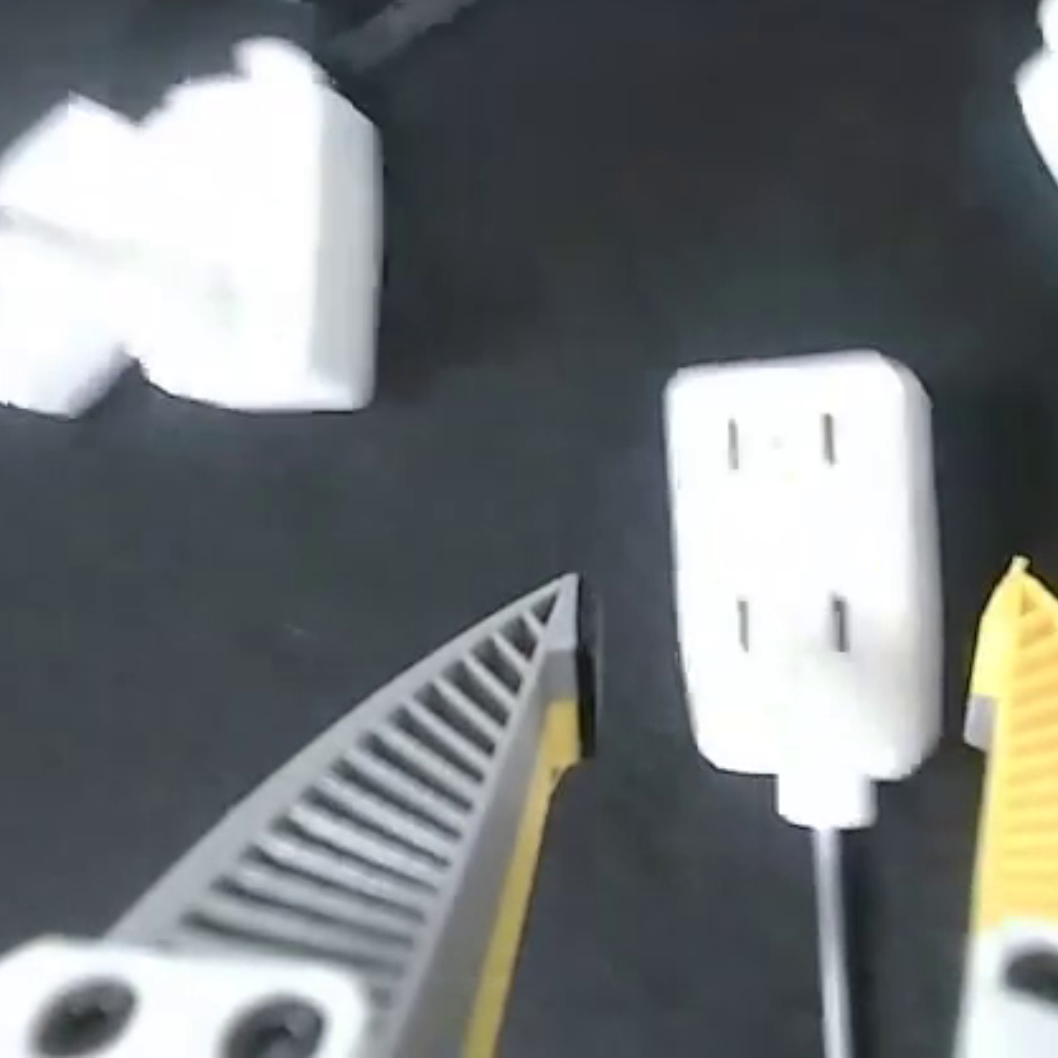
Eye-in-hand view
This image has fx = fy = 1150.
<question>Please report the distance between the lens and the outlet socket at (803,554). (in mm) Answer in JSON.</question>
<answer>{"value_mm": 134}</answer>
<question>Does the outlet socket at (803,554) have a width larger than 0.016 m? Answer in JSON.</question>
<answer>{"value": true}</answer>
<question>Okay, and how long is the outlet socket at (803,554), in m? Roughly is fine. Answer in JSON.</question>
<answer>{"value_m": 0.07}</answer>
